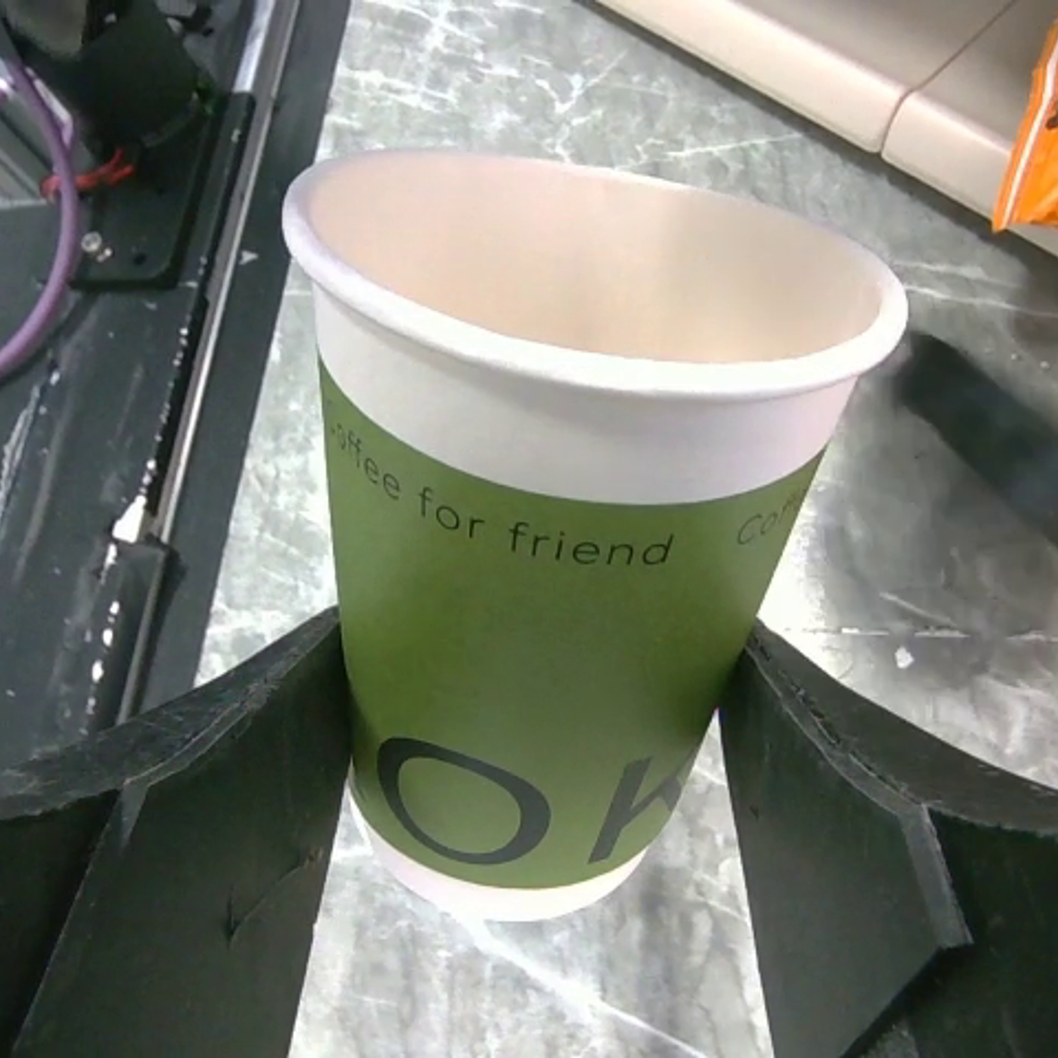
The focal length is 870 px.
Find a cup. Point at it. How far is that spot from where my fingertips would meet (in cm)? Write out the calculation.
Where the fingertips would meet: pixel (538, 631), depth ≈ 14.9 cm
Cup: pixel (589, 369), depth ≈ 7.5 cm
Ahead = object depth − fingertip depth = 7.5 − 14.9 = -7.4 cm
Right of the fingertips ≈ 0.7 cm
Down from the fingertips ≈ -3.2 cm
Total distance = √(ahead² + right² + down²) = √((-7.4)² + 0.7² + (-3.2)²) = 8.1 cm
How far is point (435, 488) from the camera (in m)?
0.091
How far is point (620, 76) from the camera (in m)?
0.403
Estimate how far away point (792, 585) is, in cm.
30.6
